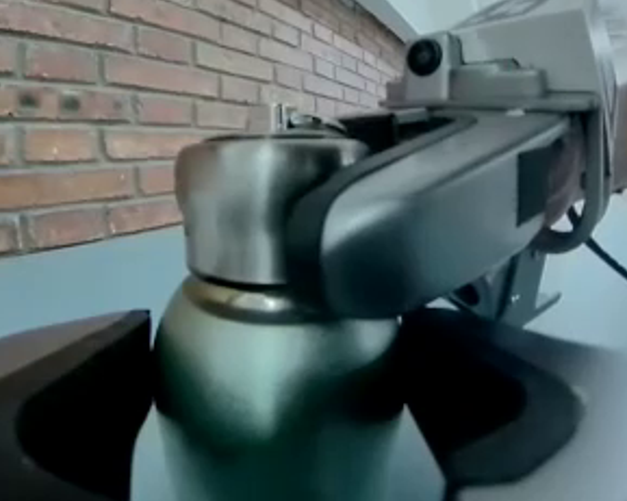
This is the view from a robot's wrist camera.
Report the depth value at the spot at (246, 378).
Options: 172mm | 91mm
91mm
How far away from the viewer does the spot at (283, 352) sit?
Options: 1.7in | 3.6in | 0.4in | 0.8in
3.6in
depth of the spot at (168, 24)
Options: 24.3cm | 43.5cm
43.5cm
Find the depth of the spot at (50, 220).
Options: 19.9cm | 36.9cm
36.9cm
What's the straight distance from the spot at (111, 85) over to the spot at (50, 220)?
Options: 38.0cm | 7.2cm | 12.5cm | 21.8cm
21.8cm
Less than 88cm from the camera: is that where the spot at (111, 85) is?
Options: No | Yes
Yes
